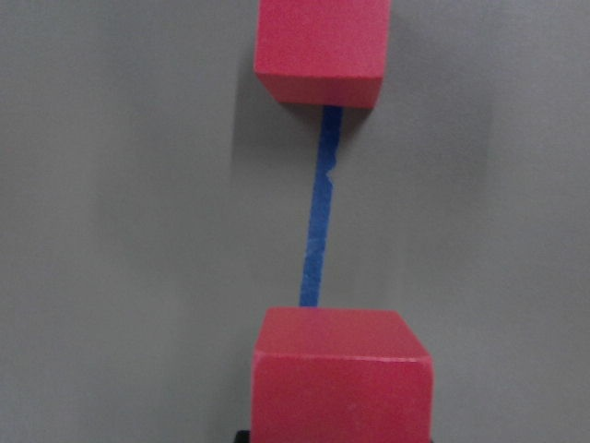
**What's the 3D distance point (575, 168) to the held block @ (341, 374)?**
approximately 162 millimetres

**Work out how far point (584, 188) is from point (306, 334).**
approximately 160 millimetres

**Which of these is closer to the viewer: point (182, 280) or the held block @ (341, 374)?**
the held block @ (341, 374)

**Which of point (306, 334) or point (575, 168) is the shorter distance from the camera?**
point (306, 334)

